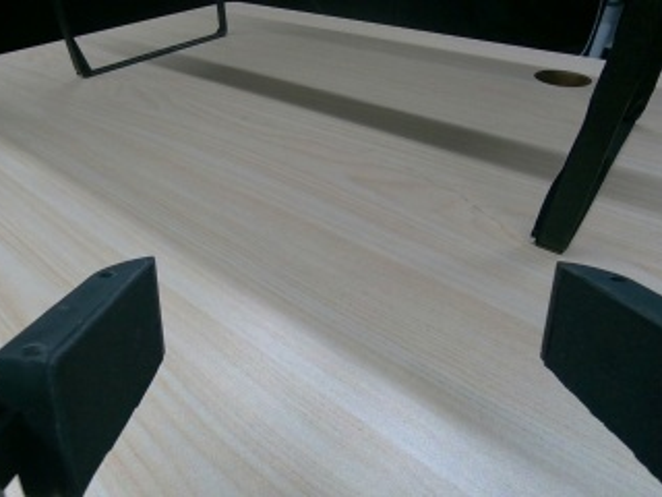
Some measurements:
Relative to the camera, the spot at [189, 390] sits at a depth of 18.2 centimeters.
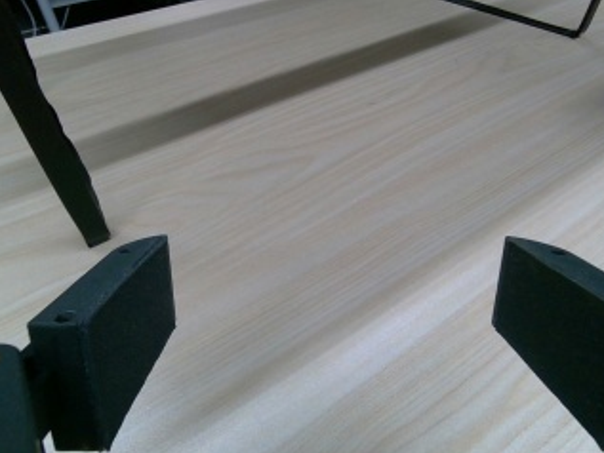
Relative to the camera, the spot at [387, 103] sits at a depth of 30.8 centimeters.
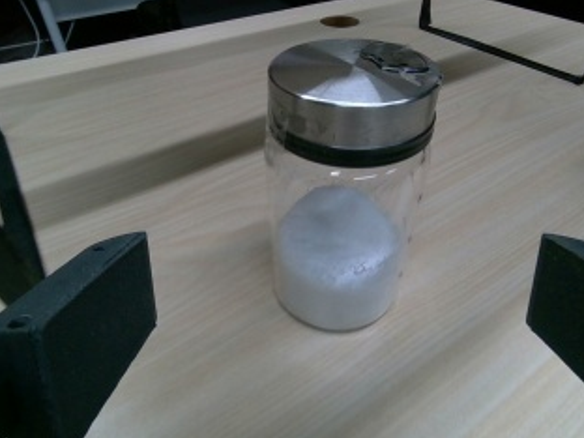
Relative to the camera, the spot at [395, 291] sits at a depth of 17.9 centimeters.
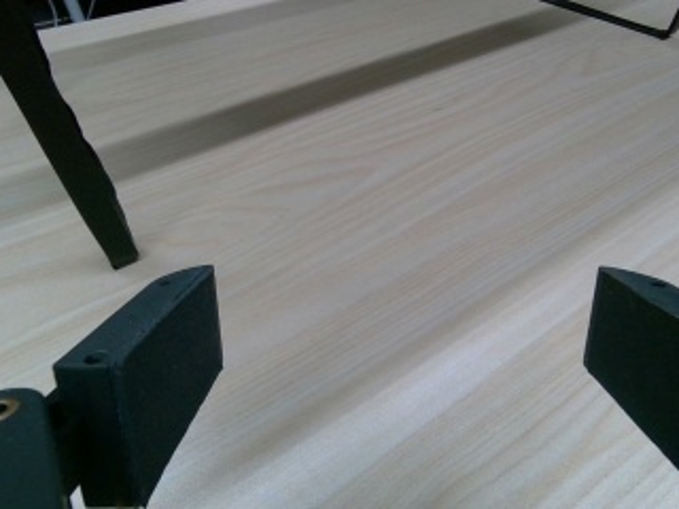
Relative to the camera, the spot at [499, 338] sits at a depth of 18.2 centimeters.
